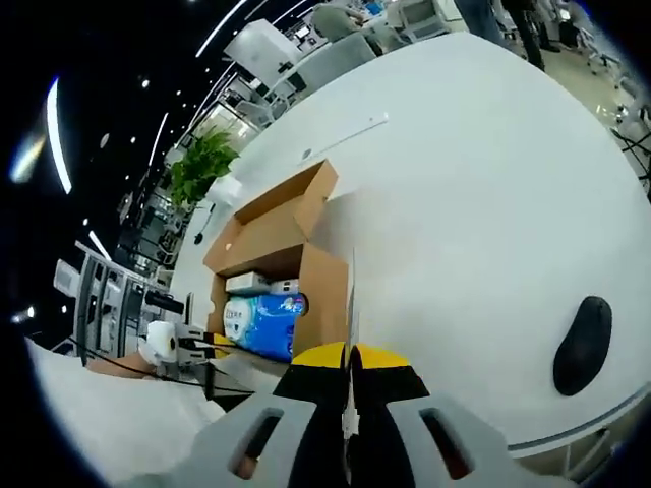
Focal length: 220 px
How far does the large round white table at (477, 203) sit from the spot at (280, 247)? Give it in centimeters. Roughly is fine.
27
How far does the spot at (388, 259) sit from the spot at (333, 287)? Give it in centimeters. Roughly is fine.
8
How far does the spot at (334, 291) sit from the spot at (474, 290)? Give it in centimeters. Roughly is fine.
17
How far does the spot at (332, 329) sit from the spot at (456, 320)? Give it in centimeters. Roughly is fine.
15
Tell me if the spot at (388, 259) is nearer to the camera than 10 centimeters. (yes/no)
No
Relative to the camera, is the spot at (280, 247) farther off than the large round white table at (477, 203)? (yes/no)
Yes
